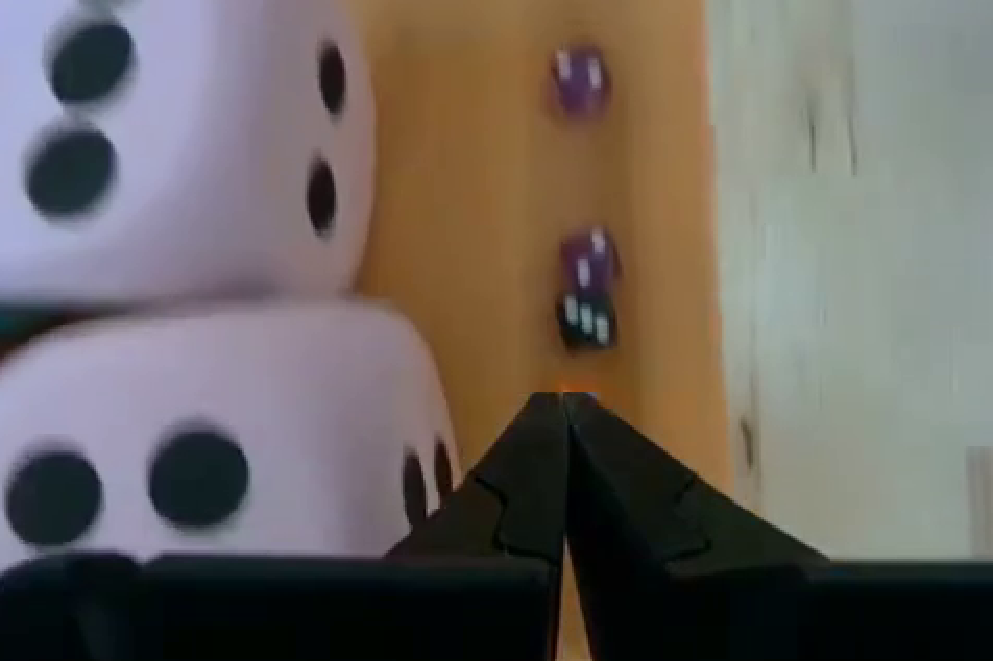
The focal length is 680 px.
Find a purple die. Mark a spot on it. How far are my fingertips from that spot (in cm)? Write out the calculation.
Where the fingertips would meet: at (563, 417), depth ≈ 10.9 cm
Purple die: at (591, 265), depth ≈ 17.1 cm
Forward = object depth - fingertip depth = 17.1 - 10.9 = 6.2 cm
Right of the fingertips ≈ 1.3 cm
Down from the fingertips ≈ -2.8 cm
Straight-line distance = √(forward² + right² + down²) = √(6.2² + 1.3² + (-2.8)²) = 6.9 cm
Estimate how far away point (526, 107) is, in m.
0.188
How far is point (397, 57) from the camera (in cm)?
19.5
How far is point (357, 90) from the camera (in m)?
0.164
